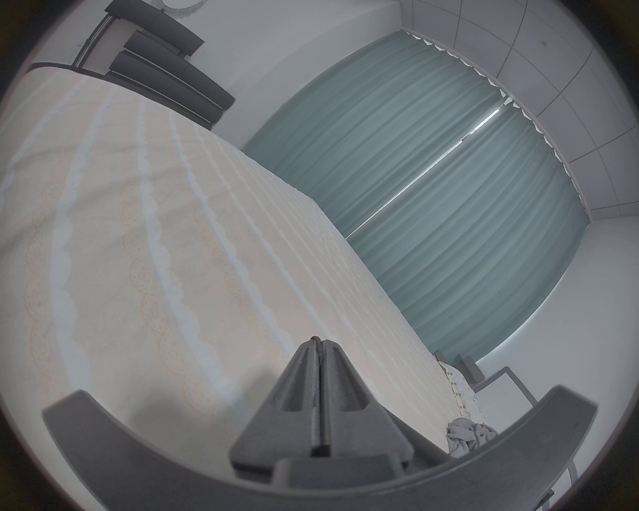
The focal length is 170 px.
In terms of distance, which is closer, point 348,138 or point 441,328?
point 441,328

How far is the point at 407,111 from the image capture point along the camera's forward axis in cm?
117.0

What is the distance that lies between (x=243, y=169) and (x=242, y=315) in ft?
1.382

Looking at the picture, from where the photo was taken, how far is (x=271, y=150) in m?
1.671

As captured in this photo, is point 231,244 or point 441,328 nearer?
point 231,244

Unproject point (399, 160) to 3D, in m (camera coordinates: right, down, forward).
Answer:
(0.677, -0.788, 1.254)

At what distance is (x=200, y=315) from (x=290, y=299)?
0.118m

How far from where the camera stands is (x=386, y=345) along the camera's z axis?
0.381 m

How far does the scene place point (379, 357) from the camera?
30.3cm

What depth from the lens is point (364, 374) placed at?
221mm

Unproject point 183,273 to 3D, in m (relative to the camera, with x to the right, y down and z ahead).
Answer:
(-0.108, 0.015, 0.117)

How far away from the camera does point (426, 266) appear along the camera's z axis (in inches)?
48.96

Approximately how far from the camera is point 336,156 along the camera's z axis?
142.2 cm

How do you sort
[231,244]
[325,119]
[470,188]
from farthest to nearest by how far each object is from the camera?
1. [325,119]
2. [470,188]
3. [231,244]

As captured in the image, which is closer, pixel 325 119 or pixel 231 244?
pixel 231 244

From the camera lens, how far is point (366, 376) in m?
0.222

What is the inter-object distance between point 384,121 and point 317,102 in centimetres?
73.7

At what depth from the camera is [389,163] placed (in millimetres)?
1282

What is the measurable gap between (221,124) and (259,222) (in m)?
1.946

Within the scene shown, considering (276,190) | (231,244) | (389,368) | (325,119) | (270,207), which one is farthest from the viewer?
(325,119)

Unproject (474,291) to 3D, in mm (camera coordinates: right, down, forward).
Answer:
(1294, 305, 1113)

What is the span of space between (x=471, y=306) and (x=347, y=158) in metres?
1.668

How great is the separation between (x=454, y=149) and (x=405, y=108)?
57.5 cm
